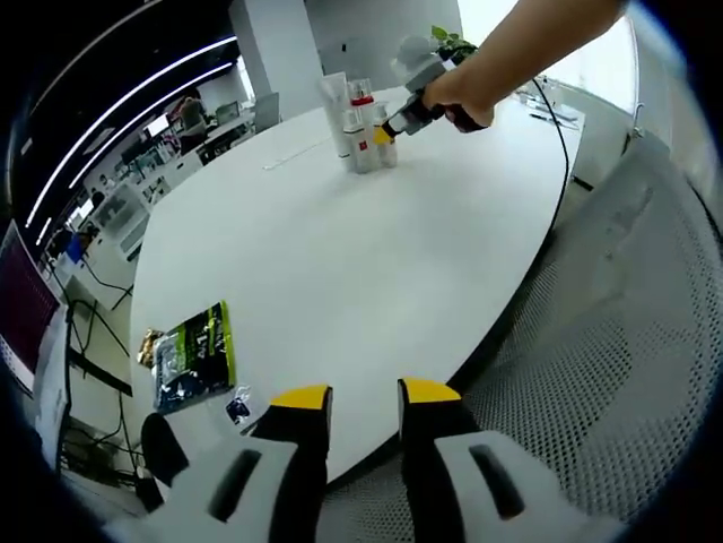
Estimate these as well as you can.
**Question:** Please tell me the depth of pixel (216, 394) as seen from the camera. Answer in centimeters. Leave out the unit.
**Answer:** 18.8

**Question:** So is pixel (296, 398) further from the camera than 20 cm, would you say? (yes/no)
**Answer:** no

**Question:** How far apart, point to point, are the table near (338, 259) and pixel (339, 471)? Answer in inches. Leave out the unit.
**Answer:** 8.6

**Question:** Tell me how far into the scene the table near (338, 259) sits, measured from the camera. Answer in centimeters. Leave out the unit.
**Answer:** 27.6

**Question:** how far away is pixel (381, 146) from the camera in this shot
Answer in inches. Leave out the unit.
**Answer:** 14.7

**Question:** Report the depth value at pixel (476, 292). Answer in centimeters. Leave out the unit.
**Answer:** 21.6

